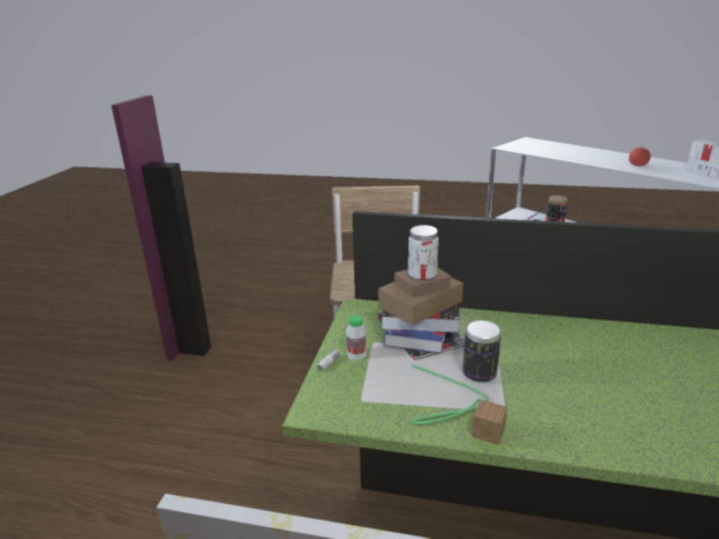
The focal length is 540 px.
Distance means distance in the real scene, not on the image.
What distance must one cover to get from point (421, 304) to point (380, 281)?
436 millimetres

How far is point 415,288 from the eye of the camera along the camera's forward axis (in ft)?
3.992

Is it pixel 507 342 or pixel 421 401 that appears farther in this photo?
pixel 507 342

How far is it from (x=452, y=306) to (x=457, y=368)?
0.524 ft

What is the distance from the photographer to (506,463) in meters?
0.967

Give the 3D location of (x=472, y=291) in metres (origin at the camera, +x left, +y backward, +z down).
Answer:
(-0.330, -1.583, 0.064)

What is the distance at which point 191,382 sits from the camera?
264.8 centimetres

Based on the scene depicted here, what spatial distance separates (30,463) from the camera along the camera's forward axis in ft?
7.211

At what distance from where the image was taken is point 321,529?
1.991 ft

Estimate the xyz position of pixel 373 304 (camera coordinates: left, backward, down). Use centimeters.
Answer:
(-3.7, -145.0, 9.5)

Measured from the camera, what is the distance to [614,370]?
1.170 meters

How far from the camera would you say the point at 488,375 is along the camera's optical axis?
1.130 meters

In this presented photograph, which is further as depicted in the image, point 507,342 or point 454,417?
point 507,342

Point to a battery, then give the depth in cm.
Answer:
[328, 360], 120.1 cm

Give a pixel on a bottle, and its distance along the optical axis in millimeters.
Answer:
(356, 338), 1201 millimeters

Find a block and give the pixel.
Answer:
[489,421]

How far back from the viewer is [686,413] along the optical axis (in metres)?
1.044

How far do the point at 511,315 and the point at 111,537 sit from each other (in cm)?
156.9

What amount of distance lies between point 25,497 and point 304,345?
1373mm

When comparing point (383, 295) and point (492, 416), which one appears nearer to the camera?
point (492, 416)
